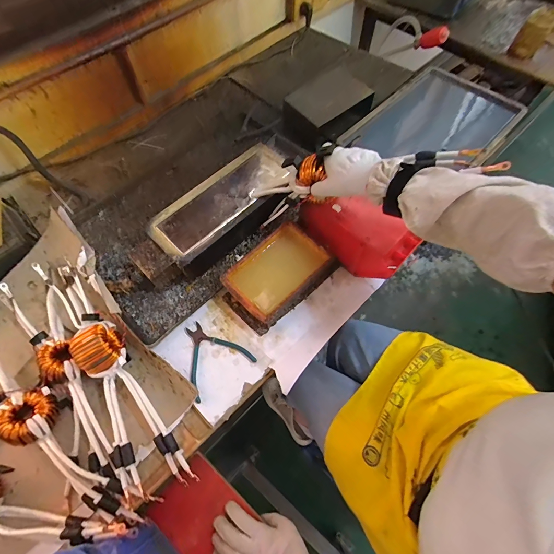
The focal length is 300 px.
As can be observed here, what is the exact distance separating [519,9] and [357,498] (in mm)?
2009

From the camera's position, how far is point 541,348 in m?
1.290

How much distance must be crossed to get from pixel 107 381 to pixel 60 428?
13.2 centimetres

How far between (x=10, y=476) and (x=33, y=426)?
0.426 feet

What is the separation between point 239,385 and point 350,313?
0.856 ft

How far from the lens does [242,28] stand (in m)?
0.988

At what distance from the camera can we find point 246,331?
1.966 feet

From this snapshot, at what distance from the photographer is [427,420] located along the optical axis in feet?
1.657

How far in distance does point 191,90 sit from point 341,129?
20.12 inches

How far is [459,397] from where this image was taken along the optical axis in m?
0.506

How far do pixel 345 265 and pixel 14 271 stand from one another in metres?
0.762

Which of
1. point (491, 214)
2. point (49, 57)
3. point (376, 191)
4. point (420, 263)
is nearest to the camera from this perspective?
point (491, 214)

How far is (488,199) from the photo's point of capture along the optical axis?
12.73 inches

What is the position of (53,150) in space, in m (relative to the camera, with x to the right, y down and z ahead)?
(-0.613, -0.349, 0.817)

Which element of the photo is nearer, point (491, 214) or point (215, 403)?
point (491, 214)

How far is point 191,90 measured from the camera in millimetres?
978

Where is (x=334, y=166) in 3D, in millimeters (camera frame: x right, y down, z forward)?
(96, -183, 491)

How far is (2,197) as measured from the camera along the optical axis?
0.794m

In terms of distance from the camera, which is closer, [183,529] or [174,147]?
[183,529]

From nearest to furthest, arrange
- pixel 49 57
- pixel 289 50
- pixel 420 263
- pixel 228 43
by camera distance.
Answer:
pixel 49 57 < pixel 228 43 < pixel 289 50 < pixel 420 263

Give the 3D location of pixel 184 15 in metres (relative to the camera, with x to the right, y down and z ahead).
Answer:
(-0.262, -0.743, 0.844)

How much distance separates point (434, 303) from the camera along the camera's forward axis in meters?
1.529

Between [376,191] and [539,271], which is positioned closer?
[539,271]
